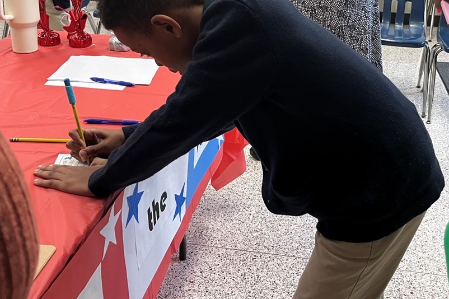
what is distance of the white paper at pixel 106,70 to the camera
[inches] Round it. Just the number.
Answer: 81
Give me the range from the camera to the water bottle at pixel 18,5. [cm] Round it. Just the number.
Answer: 211
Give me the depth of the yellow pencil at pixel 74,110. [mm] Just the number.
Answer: 1596
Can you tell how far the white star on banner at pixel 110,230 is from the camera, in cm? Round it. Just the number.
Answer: 157
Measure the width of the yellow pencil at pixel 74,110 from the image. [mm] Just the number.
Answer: 8
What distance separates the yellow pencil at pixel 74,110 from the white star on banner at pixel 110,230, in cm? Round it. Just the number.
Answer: 26
